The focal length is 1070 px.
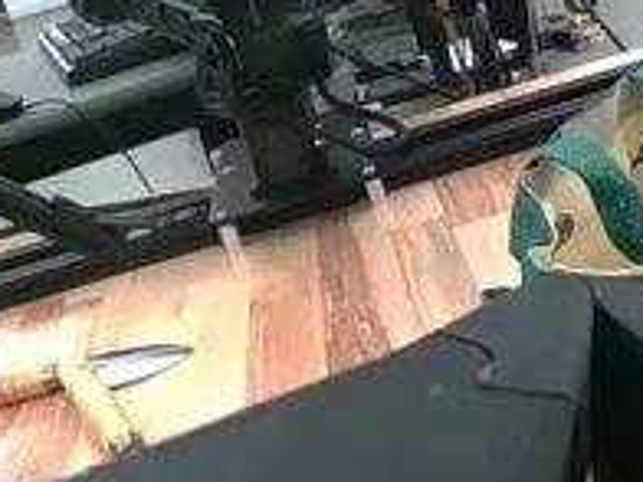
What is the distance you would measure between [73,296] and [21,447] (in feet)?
0.661

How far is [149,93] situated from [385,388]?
105.3cm

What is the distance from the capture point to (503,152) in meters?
0.771

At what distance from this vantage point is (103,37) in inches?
48.81

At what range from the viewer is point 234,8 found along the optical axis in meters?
0.721

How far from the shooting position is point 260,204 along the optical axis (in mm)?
766

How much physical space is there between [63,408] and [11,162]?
1.676 feet

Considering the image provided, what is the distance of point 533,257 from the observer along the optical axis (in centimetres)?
25.4

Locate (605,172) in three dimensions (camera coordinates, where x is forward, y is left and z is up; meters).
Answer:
(0.280, -0.076, 0.018)

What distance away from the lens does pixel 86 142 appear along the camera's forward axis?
3.566 feet

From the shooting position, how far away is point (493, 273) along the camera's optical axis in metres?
0.594

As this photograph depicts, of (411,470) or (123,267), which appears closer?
(411,470)

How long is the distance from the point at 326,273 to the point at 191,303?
0.088m

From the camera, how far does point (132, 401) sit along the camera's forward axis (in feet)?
1.939

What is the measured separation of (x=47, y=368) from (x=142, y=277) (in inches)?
5.57

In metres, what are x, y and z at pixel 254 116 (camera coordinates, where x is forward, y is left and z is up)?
(0.767, 0.045, 0.089)

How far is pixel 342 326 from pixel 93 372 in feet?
0.451

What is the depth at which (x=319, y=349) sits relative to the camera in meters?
0.577

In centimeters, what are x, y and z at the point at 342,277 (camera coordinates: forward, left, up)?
(65.6, -1.5, -2.1)

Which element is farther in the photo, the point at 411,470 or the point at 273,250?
the point at 273,250
